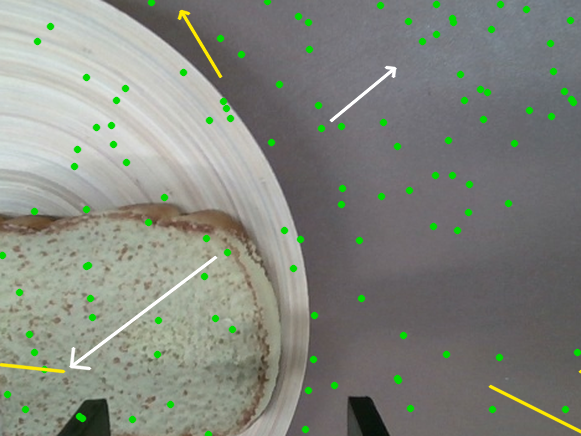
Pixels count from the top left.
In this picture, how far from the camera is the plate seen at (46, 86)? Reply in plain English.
As far as I can tell, the plate seen at (46, 86) is 0.197 m from the camera.
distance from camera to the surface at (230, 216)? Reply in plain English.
The surface at (230, 216) appears at a camera distance of 0.200 m.
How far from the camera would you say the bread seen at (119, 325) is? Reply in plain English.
In camera coordinates, the bread seen at (119, 325) has a depth of 0.193 m.
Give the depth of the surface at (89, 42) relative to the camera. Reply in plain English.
The camera sees the surface at (89, 42) at a depth of 0.185 m.
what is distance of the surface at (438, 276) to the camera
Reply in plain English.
The camera is separated from the surface at (438, 276) by 0.248 m.
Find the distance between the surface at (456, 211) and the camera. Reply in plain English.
In camera coordinates, the surface at (456, 211) has a depth of 0.242 m.
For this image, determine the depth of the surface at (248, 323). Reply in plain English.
The picture puts the surface at (248, 323) at a depth of 0.193 m.
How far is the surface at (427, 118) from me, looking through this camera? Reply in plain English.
The surface at (427, 118) is at a depth of 0.234 m.
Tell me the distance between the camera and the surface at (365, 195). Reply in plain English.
From the viewpoint of this photo, the surface at (365, 195) is 0.240 m away.
